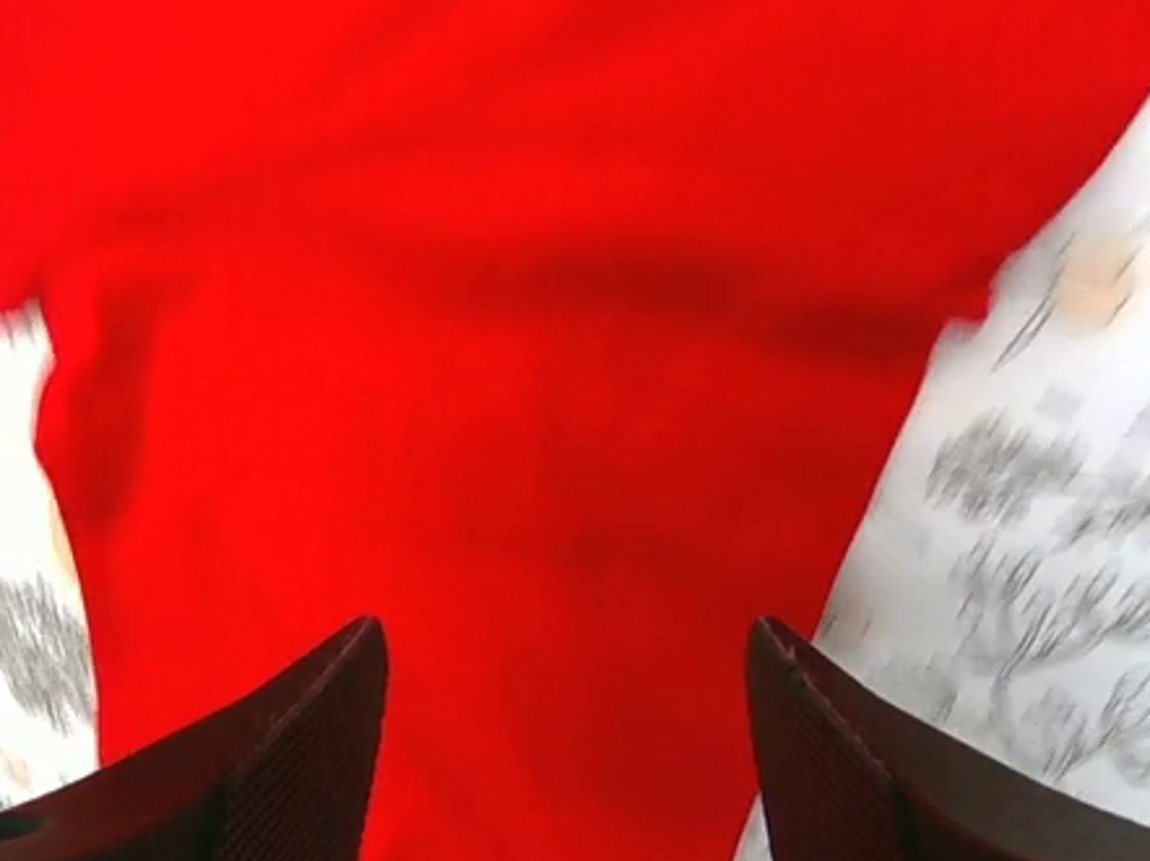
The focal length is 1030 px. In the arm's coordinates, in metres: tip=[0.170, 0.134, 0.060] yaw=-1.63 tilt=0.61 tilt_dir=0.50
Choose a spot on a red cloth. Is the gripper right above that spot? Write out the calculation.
Red cloth: at (500, 240)
Going straight down, the gripper lands at: (661, 522)
Gap right in the image ≈ -0.030 m
Gap up in the image ≈ 0.051 m
Image right, in the arm's axes = (cos(yaw), sin(yaw)) = (cos(-1.63), sin(-1.63)) = (-0.059, -0.998)
Image up, in the arm's axes = (-sin(yaw), cos(yaw)) = (0.998, -0.059)
Move = gap right · image right + gap up · image up = -0.030 · (-0.059, -0.998) + 0.051 · (0.998, -0.059) = (0.053, 0.027) m
Goal = tip + move = (0.170, 0.134) + (0.053, 0.027) = (0.223, 0.161) m
Length of the move = √(0.053² + 0.027²) = 0.059 m
Lined up (within 0.02 m)? 0.059 ≥ 0.02, so no
